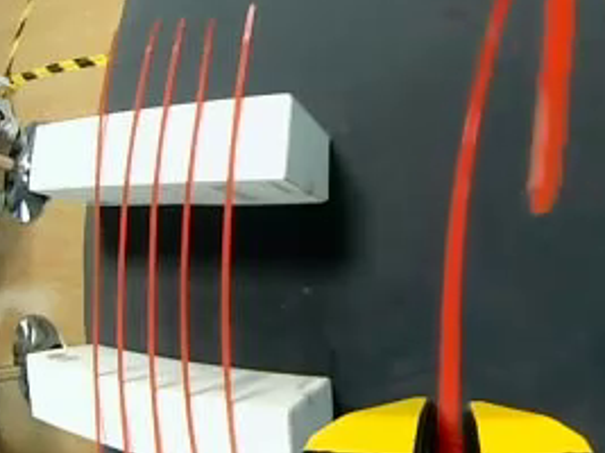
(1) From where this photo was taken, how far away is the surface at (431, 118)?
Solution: 411 millimeters
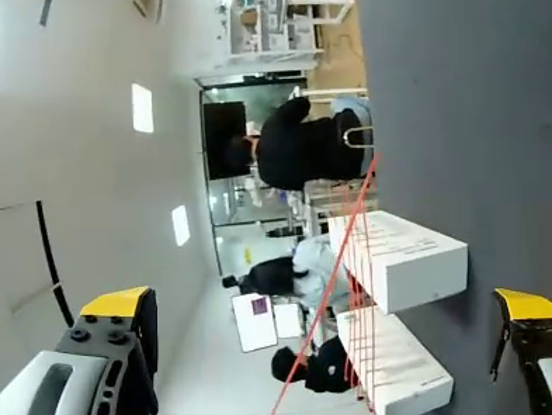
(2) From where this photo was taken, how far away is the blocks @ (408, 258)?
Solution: 296 millimeters
